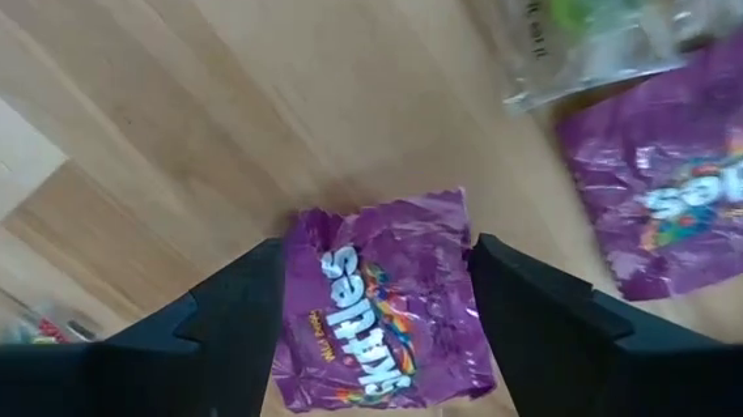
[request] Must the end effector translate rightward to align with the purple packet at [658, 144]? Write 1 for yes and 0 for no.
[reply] 1
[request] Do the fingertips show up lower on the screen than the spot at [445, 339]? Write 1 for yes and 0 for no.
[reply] 0.
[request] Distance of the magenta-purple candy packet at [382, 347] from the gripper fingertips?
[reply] Roughly 31 mm.
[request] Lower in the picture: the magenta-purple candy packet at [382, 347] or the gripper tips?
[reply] In the picture, the magenta-purple candy packet at [382, 347] appears lower than the gripper tips.
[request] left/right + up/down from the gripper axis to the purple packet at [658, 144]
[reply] Move 70 mm right and 27 mm up.
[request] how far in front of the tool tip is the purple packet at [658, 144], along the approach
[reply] That'd be 8 mm.
